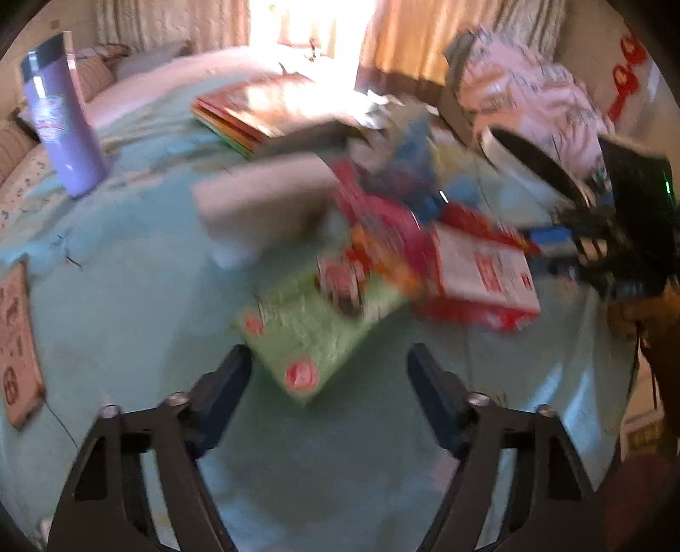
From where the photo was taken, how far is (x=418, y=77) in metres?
1.38

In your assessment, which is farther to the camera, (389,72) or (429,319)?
(389,72)

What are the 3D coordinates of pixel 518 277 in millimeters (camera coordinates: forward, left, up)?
(137, -124, 1)

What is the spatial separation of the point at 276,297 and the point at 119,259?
5.24 inches

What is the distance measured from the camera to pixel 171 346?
123 millimetres

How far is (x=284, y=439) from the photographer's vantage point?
4.19 inches

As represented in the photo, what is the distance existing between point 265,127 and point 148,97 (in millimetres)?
1032

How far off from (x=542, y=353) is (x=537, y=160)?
1.274 feet

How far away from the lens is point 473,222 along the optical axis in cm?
14.7

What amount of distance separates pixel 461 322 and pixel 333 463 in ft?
0.36

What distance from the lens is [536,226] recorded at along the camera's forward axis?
6.61 inches

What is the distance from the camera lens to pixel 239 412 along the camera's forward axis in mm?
111

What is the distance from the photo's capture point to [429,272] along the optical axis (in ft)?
0.43

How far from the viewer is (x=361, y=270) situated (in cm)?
12.7

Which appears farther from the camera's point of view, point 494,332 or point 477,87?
point 477,87

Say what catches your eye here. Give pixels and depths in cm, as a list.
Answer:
- green carton (317, 329): 10.9 cm

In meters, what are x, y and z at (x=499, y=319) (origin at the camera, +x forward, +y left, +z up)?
(0.136, -0.107, -0.025)

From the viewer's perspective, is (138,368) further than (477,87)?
No
